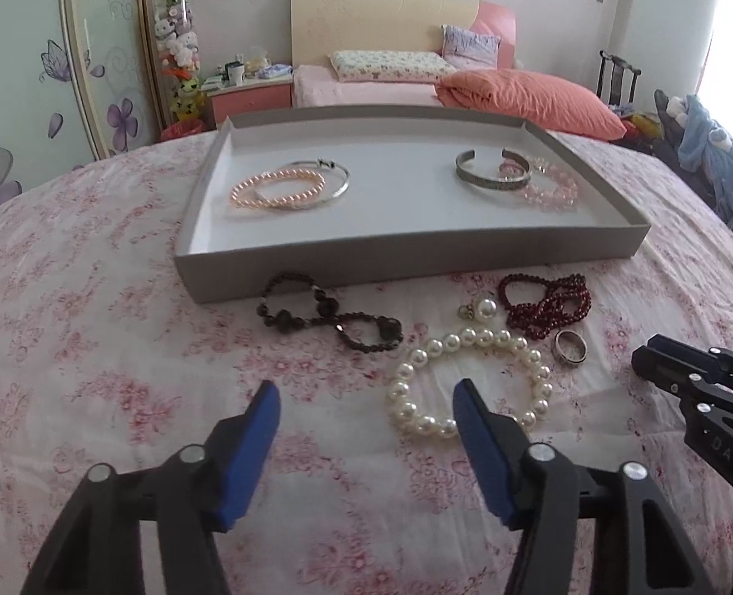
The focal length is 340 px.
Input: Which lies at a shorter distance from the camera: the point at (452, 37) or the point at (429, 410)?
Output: point at (429, 410)
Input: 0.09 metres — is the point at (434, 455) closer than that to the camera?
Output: no
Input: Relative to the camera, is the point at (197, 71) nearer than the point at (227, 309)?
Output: no
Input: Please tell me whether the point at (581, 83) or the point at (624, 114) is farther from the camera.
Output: point at (581, 83)
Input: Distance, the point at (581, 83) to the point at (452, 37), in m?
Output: 1.44
